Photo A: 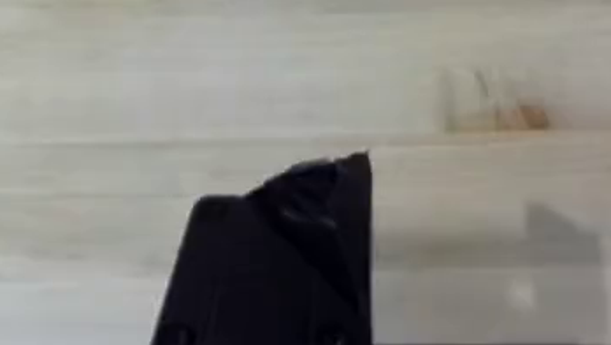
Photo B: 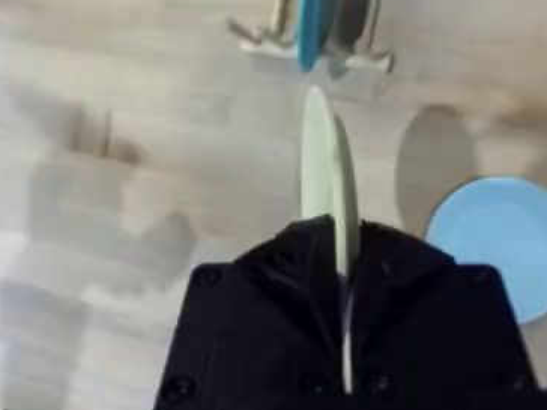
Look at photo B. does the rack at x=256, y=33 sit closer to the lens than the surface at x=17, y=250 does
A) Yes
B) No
A
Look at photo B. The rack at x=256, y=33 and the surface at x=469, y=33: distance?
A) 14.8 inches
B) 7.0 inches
B
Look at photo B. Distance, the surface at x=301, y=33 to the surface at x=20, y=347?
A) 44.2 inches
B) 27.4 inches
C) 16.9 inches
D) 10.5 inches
C
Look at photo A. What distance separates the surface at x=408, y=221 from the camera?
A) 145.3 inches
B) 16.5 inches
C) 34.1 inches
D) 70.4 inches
B
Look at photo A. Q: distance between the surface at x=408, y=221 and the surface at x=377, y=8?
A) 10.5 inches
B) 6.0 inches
B
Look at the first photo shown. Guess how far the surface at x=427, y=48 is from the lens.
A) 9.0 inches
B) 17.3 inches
B
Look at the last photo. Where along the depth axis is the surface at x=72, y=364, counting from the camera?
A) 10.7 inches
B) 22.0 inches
B
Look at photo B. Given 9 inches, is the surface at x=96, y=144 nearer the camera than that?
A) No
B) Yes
A
